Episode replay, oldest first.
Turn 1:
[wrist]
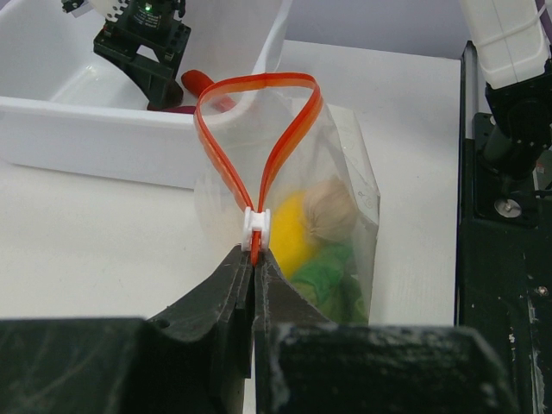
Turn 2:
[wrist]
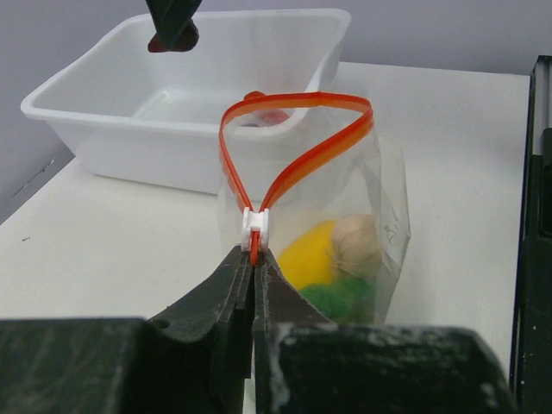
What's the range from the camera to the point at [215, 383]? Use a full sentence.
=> The point at [215, 383] is at a depth of 6.1 centimetres.
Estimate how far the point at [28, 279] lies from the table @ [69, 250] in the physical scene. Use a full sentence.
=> The real-world distance between the table @ [69, 250] and the point at [28, 279] is approximately 6.1 centimetres.
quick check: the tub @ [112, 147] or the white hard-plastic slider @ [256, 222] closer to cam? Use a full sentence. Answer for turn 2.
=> Between the tub @ [112, 147] and the white hard-plastic slider @ [256, 222], the one closer to the camera is the white hard-plastic slider.
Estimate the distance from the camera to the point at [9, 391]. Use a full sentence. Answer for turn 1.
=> The point at [9, 391] appears at a camera distance of 3.0 centimetres.
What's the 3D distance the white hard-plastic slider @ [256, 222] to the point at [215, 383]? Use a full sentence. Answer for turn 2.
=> The white hard-plastic slider @ [256, 222] and the point at [215, 383] sit about 8.0 centimetres from each other.
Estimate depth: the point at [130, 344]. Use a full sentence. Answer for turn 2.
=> The depth of the point at [130, 344] is 3.4 centimetres.
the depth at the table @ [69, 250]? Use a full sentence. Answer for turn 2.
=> The table @ [69, 250] appears at a camera distance of 51.2 centimetres.
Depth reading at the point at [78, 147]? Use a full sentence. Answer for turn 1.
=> The camera's distance to the point at [78, 147] comes out to 44.7 centimetres.
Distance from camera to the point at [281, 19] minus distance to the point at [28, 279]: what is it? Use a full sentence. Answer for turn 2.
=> The camera's distance to the point at [281, 19] is greater than its distance to the point at [28, 279] by 10.3 centimetres.
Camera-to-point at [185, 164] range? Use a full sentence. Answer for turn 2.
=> The depth at the point at [185, 164] is 48.4 centimetres.
